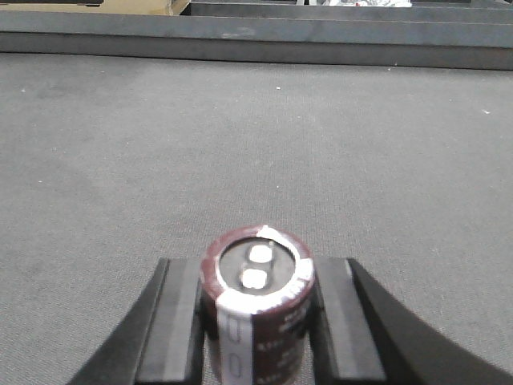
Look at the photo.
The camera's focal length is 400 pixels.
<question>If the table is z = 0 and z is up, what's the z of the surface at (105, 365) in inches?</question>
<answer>8 inches.</answer>
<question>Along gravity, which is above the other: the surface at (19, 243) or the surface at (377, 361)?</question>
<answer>The surface at (377, 361).</answer>
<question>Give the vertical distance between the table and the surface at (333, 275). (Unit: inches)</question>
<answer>7 inches.</answer>
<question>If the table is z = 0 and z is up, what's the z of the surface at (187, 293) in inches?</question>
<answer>7 inches.</answer>
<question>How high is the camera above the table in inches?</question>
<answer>10 inches.</answer>
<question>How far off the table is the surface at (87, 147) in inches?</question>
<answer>0 inches.</answer>
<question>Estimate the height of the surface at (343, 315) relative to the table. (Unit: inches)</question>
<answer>7 inches.</answer>
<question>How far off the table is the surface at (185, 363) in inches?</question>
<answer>8 inches.</answer>
